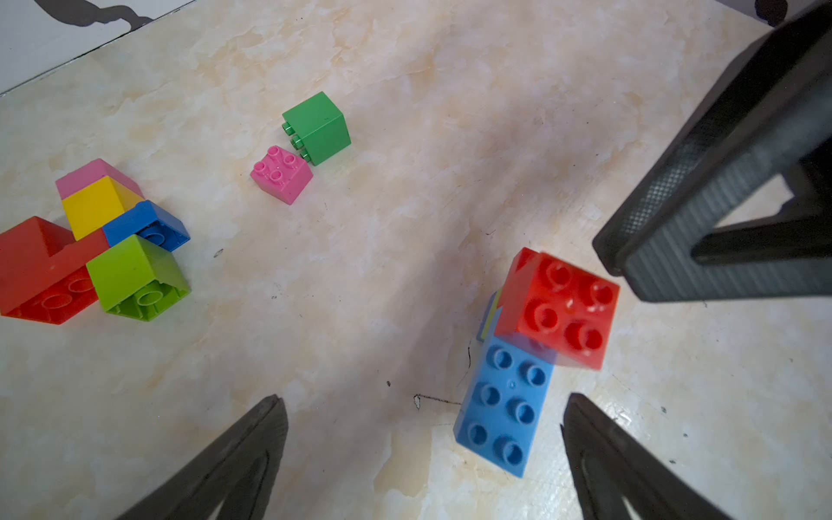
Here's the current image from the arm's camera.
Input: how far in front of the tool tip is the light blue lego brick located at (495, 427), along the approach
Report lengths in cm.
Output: 1.9 cm.
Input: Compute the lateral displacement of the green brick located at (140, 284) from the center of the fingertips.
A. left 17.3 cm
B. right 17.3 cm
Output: A. left 17.3 cm
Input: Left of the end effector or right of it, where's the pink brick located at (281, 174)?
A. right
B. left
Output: B. left
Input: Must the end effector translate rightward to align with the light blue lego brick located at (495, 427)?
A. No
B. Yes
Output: B. Yes
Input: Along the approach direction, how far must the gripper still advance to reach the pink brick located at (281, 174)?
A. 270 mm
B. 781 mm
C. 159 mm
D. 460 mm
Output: C. 159 mm
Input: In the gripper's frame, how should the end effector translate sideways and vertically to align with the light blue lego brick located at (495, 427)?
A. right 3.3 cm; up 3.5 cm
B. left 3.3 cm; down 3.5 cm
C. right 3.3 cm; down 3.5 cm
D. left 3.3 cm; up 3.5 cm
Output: C. right 3.3 cm; down 3.5 cm
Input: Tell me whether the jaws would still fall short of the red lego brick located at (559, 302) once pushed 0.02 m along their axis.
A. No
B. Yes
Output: B. Yes
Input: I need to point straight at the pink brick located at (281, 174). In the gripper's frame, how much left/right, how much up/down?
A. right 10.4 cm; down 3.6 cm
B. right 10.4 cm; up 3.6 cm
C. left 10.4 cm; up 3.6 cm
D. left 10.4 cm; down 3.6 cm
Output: C. left 10.4 cm; up 3.6 cm
